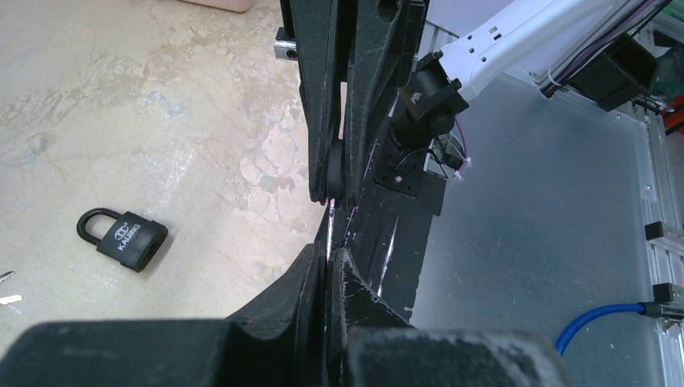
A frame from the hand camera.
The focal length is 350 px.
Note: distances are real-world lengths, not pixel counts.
The point at (x=314, y=35) and the point at (x=329, y=139) are 4.0 cm apart.
The point at (x=563, y=124) and the point at (x=148, y=227) are 73.4 cm apart.
The point at (x=47, y=308) and the point at (x=612, y=242) are 80.2 cm apart.
